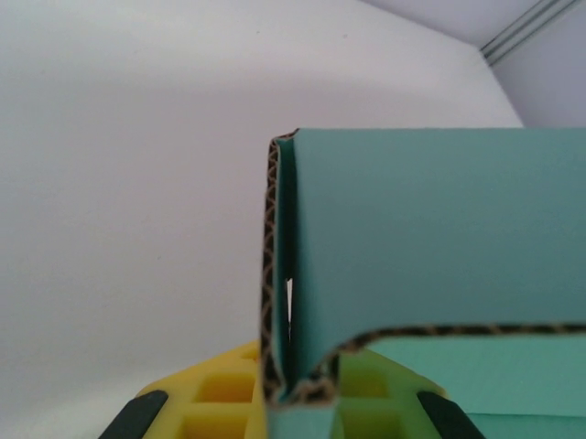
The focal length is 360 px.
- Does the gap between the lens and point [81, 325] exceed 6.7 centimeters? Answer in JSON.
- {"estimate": true}
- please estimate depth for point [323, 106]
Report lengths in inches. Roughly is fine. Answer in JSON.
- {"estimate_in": 12}
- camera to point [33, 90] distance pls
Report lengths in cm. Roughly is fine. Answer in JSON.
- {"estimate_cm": 18}
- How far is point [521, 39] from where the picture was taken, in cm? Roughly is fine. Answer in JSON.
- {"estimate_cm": 63}
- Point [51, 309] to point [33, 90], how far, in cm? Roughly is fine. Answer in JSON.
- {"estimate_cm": 11}
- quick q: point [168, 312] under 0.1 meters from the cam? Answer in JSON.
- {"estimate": false}
